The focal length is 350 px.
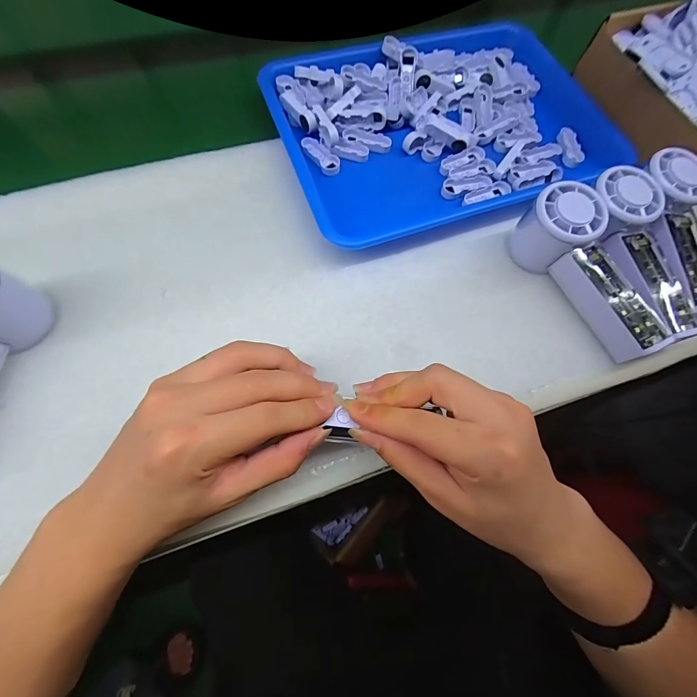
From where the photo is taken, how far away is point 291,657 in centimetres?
37.1

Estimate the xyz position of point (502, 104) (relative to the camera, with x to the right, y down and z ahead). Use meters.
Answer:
(0.174, -0.275, 0.391)

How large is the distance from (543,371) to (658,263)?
0.134 m

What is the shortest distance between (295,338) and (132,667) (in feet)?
2.819

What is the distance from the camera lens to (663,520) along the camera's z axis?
238mm

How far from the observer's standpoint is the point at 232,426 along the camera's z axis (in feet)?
0.564

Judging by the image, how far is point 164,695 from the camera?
723 millimetres

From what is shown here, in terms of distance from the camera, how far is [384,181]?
0.358 m

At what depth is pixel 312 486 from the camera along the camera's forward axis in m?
0.249

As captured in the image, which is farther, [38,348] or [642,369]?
[642,369]

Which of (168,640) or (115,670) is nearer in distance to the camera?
(115,670)

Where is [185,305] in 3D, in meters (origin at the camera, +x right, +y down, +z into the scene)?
(-0.139, -0.036, 0.295)

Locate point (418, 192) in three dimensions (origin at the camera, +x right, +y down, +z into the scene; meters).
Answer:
(0.071, -0.158, 0.351)

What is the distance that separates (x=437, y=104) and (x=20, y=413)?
18.87 inches

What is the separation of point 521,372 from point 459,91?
32.3cm

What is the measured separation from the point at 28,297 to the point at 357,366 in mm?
261

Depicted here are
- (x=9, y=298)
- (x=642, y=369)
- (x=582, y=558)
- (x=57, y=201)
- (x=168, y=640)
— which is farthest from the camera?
(x=168, y=640)

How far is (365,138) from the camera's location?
360 mm

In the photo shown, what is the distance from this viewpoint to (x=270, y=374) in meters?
0.197

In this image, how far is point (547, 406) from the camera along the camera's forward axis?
280 millimetres

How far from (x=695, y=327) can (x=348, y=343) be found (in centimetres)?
27.3

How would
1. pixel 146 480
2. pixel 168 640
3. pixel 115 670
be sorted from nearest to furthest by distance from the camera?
pixel 146 480 < pixel 115 670 < pixel 168 640

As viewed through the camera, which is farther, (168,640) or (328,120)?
(168,640)
